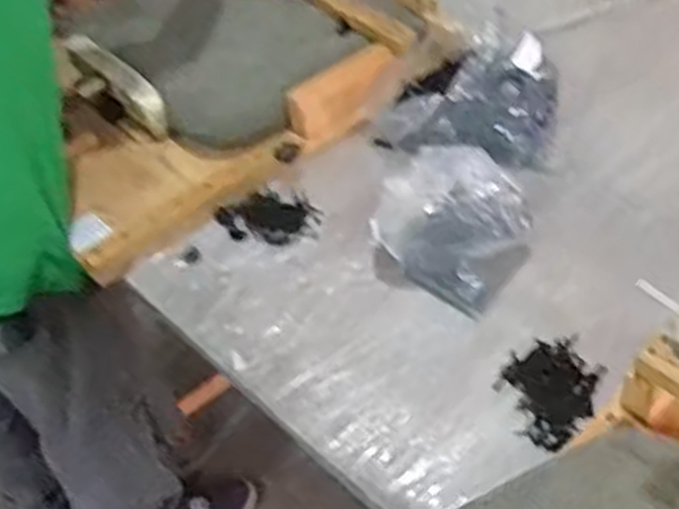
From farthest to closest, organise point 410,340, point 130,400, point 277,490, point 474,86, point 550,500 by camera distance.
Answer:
point 277,490 → point 130,400 → point 474,86 → point 410,340 → point 550,500

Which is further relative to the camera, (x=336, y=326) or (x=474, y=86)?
(x=474, y=86)

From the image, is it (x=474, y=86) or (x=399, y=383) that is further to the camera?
(x=474, y=86)

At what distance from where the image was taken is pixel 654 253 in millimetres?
992

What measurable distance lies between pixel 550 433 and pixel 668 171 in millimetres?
411

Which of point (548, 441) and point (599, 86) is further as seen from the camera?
point (599, 86)

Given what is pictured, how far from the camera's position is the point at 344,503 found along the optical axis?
1.591 metres

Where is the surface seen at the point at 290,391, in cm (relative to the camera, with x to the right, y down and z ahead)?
(-4.8, 14.4, 94.2)

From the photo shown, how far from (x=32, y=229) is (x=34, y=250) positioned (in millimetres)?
29

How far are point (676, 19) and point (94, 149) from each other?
88.5cm

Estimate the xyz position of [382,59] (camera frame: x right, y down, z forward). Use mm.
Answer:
(62, -265, 1217)

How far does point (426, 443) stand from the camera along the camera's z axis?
0.854m

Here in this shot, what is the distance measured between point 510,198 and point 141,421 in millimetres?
681

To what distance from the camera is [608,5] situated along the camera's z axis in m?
1.383

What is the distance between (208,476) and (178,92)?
764mm

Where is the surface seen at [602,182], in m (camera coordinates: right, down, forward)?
(0.325, -0.090, 1.060)

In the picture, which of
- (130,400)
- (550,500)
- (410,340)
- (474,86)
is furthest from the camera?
(130,400)

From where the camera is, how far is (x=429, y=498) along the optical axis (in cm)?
81.5

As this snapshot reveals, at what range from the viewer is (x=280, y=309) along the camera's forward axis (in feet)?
3.376

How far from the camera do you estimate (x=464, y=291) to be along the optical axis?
965 millimetres

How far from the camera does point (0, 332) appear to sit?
117.2cm

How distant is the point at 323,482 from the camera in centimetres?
161.7

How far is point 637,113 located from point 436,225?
38.2 cm
